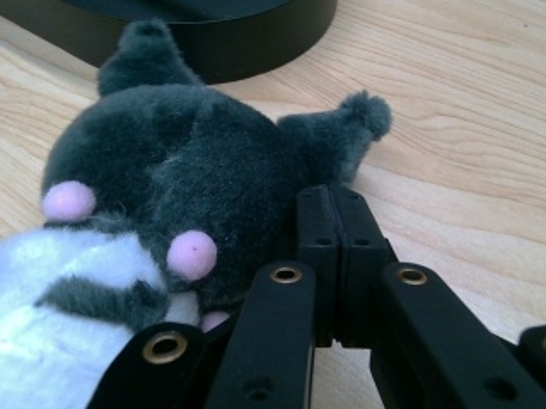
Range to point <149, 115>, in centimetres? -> Approximately 8.9 centimetres.
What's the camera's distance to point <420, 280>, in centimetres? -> Approximately 6.8 centimetres.
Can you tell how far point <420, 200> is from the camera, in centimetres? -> Approximately 13.7 centimetres.
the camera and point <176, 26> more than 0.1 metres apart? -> Yes.
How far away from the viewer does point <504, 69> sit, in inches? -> Approximately 6.9 inches.
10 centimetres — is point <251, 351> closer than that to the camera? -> Yes.
